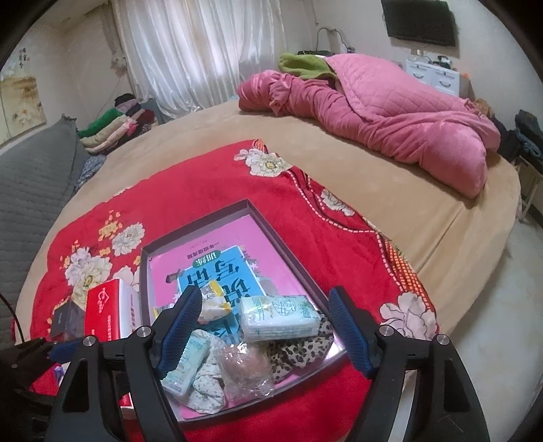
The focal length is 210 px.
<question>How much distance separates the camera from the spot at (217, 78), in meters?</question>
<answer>2.095 meters.</answer>
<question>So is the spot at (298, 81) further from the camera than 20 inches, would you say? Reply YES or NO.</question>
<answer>YES.</answer>
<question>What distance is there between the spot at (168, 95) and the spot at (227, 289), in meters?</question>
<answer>2.706 meters.</answer>
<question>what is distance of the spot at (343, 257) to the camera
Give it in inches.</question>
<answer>11.1 inches.</answer>
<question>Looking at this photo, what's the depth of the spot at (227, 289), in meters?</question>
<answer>0.283 meters.</answer>
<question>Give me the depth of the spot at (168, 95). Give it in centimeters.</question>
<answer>197.0 centimeters.</answer>
